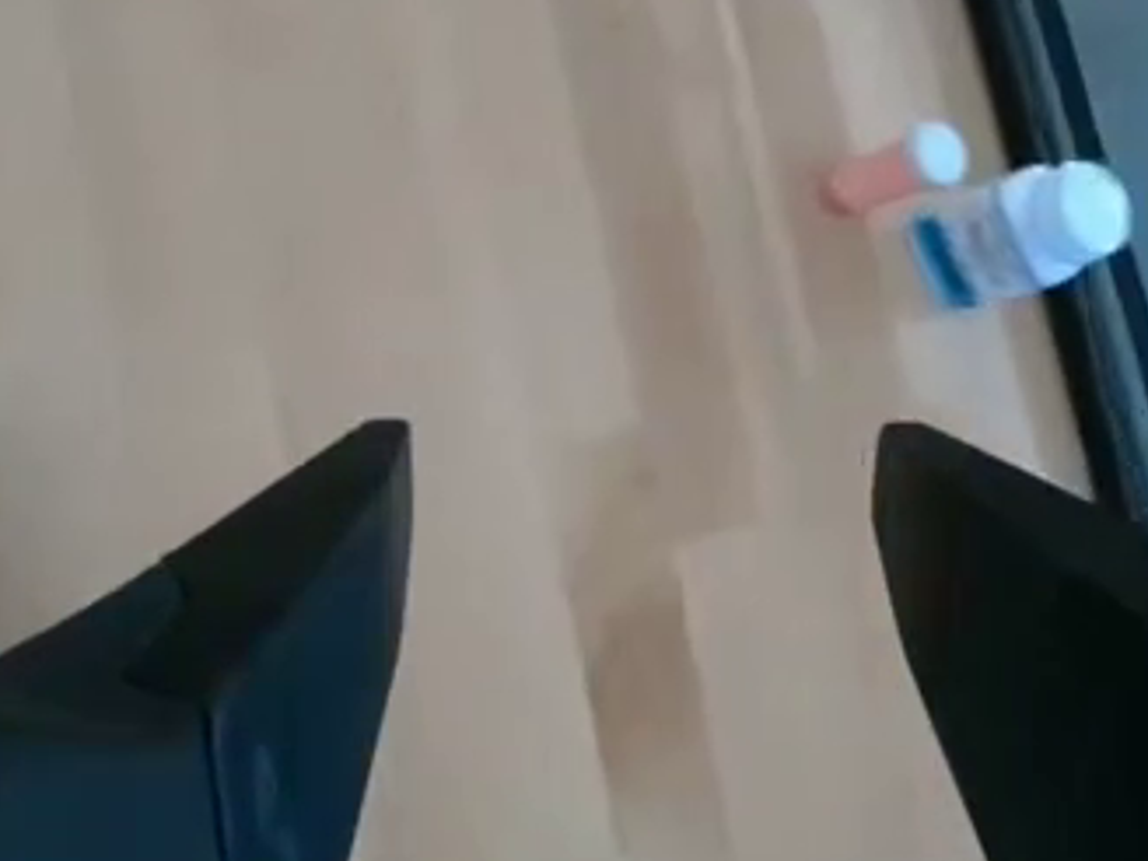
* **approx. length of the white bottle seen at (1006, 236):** 9.2 cm.
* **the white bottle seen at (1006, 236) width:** 4.9 cm.
